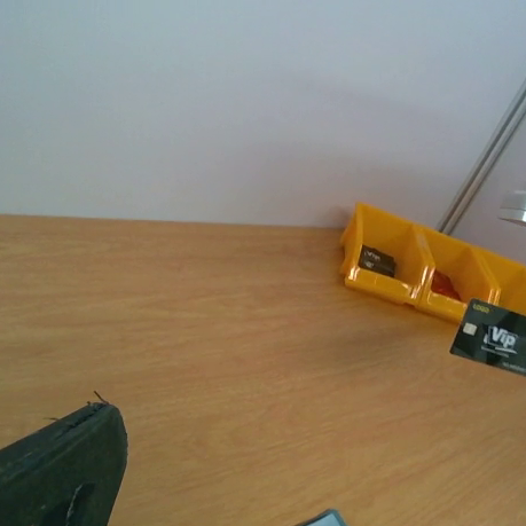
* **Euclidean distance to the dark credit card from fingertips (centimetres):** 33.7
